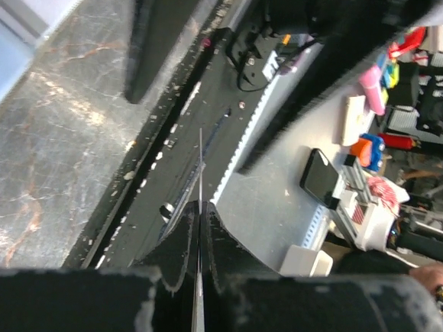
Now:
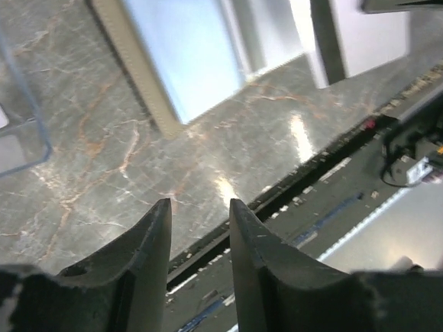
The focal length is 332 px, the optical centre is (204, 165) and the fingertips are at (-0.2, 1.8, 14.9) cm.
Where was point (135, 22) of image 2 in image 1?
out of view
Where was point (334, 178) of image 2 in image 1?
[194, 106]
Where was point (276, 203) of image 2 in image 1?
[151, 154]
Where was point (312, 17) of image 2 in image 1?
out of view
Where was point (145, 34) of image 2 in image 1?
out of view
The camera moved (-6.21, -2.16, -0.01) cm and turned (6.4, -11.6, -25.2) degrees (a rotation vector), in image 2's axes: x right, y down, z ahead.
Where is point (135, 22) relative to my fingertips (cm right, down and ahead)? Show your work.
In image 1: out of view, so can't triangulate
Depth ~ 19.8 cm
Right of the camera = (x - centre x) * depth / focal length = (135 - 204) * 19.8 / 332 = -4.1 cm
Down from the camera = (y - centre y) * depth / focal length = (22 - 165) * 19.8 / 332 = -8.5 cm
From the fingertips = (right, down, depth) - fingertips = (-4.1, -8.5, 19.8) - (-0.2, 1.8, 14.9) = (-3.9, -10.3, 4.9) cm
Between the fingers? no
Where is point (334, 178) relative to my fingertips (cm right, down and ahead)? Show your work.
In image 1: (194, 106)
Lens distortion: small
With the camera's turn undone = (194, 106) rotated by (-6.4, 11.6, 25.2) degrees = (278, 158)
Shift in x = 278 - 334 = -56 px
Pixels from centre = 278 - 204 = 74 px
Depth = (focal length * move right - pixels from centre * move ahead) / shift = (332 * (-6.21) - 74 * (-0.01)) / (-56) = (-2061.72 - (-0.74)) / (-56) = -2060.98 / (-56) = 36.8 cm
Right of the camera = (x - centre x) * depth / focal length = (334 - 204) * 36.8 / 332 = 14.4 cm
Down from the camera = (y - centre y) * depth / focal length = (178 - 165) * 36.8 / 332 = 1.4 cm
From the fingertips = (right, down, depth) - fingertips = (14.4, 1.4, 36.8) - (-0.2, 1.8, 14.9) = (14.6, -0.4, 21.9) cm
Between the fingers? no
